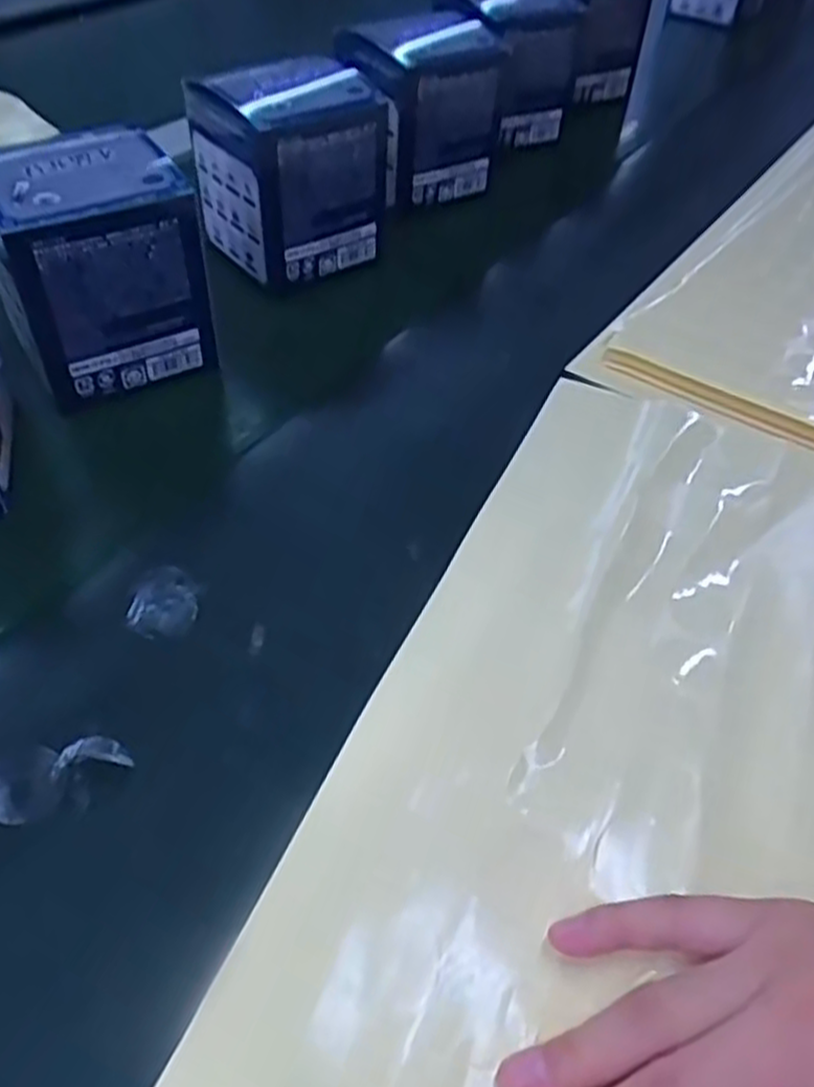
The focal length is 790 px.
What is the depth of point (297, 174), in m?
0.406
